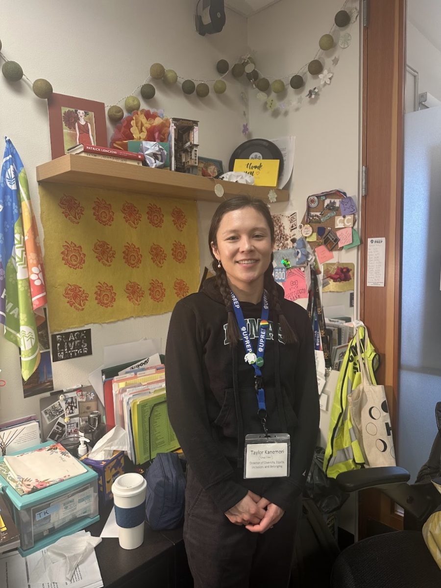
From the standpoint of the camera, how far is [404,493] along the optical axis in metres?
1.37

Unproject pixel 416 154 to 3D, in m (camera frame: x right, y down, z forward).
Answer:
(0.80, -0.57, 1.65)

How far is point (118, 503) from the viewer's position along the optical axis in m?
1.23

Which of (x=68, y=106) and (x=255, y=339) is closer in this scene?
(x=255, y=339)

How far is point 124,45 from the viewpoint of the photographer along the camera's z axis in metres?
1.73

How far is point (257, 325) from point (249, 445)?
32 centimetres

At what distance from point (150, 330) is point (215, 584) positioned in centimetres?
106

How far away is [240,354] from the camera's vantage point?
43.4 inches

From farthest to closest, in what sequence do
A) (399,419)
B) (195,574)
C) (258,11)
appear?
(258,11) > (399,419) > (195,574)

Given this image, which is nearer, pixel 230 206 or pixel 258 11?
pixel 230 206

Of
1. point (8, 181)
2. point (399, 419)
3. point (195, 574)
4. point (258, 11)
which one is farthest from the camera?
point (258, 11)

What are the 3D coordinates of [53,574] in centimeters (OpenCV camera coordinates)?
(-45, 76, 110)

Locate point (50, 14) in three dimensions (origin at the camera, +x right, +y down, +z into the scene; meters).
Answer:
(-0.63, -1.04, 1.51)

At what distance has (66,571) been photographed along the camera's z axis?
1113 millimetres

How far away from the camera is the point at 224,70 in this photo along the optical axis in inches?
82.3

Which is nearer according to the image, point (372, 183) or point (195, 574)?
point (195, 574)

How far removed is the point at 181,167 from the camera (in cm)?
172

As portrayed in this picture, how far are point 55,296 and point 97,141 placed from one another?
2.07 ft

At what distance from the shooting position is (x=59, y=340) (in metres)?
1.58

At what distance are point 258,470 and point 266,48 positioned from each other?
6.79ft

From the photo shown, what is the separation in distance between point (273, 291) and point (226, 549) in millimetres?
703

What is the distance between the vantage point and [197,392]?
1.06 meters

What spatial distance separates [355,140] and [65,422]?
1704mm
